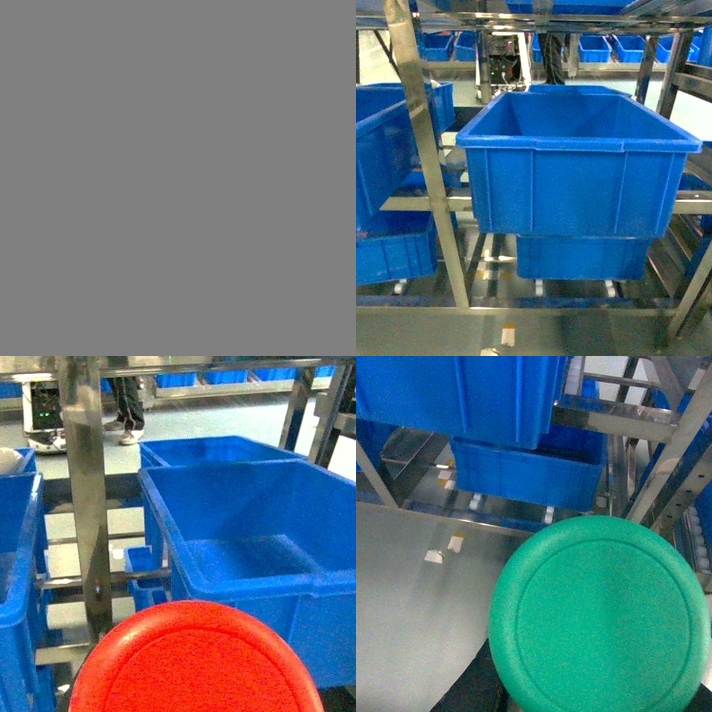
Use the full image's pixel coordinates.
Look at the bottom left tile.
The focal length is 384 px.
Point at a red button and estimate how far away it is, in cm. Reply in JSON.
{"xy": [198, 704], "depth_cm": 6.4}
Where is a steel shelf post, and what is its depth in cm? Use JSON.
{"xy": [85, 482], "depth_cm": 43.4}
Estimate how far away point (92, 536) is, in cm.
47.5
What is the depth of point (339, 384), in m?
1.059
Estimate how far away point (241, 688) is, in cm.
6.4
